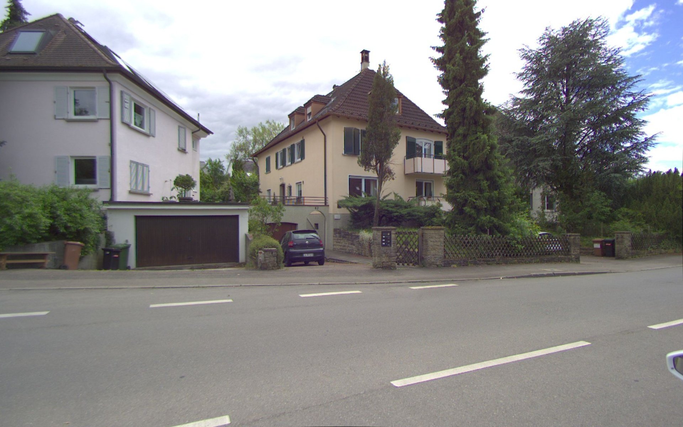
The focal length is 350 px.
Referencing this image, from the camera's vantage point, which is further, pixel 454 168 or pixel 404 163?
pixel 404 163

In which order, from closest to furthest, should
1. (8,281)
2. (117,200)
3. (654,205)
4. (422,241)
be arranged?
1. (8,281)
2. (422,241)
3. (117,200)
4. (654,205)

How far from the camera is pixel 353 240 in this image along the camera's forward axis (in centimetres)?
1838

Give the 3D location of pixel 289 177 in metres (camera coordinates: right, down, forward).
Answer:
(-4.14, -2.81, 26.33)

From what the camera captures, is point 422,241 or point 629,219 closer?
point 422,241

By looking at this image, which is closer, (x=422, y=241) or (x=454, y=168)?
(x=422, y=241)

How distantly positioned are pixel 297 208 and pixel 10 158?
12.7m

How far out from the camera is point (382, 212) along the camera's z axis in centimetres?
2145

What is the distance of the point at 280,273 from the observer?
9.95 meters

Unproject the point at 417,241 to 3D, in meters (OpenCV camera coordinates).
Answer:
(2.64, 0.88, 12.57)

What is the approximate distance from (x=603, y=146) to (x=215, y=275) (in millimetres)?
24331

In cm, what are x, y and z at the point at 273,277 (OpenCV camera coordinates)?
(-192, 159, 948)

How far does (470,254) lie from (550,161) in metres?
16.9

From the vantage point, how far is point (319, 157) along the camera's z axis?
71.9 feet

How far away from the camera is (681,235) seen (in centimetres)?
2004

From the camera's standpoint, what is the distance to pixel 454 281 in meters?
9.52

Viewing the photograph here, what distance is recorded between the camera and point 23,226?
10137 millimetres

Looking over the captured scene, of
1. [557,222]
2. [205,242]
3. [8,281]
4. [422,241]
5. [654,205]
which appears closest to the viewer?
[8,281]

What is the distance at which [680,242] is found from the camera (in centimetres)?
2040

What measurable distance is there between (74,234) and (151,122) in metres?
7.93

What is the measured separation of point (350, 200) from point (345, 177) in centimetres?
372

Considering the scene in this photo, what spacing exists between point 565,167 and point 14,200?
2850 cm

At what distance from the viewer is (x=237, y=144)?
52180 mm
